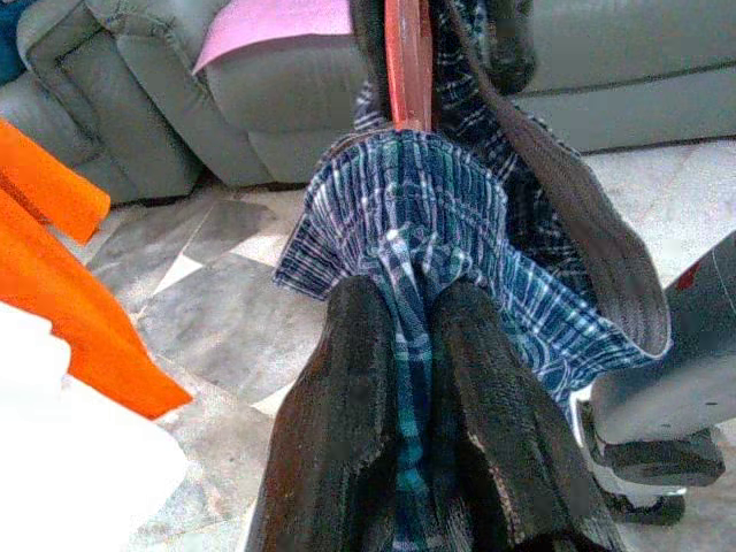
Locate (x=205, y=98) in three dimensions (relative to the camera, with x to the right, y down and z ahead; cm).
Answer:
(-38.8, -40.9, 105.6)

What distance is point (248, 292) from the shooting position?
3.600ft

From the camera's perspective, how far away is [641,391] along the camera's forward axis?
355mm

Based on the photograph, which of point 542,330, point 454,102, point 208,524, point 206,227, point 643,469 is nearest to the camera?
point 542,330

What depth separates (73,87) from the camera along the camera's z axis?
1068mm

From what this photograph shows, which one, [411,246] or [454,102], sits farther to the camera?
[454,102]

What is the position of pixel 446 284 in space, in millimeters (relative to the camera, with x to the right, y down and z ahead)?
(14, 2, 91)

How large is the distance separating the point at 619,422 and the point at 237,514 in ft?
2.14

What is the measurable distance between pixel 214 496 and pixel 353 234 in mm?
860

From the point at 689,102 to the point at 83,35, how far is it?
1279mm

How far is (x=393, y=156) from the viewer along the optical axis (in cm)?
10.1

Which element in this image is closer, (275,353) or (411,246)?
(411,246)

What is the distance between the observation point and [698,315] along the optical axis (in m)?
0.29

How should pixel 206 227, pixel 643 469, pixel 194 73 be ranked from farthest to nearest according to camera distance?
1. pixel 206 227
2. pixel 194 73
3. pixel 643 469

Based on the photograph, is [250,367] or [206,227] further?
[206,227]

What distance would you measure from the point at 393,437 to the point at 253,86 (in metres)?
1.03

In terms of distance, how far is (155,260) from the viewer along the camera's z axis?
1254 millimetres

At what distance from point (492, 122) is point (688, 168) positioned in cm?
110.4

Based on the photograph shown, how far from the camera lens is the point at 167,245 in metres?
1.28

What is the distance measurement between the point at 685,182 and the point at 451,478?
1185mm

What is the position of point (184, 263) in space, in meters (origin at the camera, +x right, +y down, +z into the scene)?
(-0.500, -0.034, 1.216)

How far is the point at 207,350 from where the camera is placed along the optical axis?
1.02 meters

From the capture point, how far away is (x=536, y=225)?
0.17m
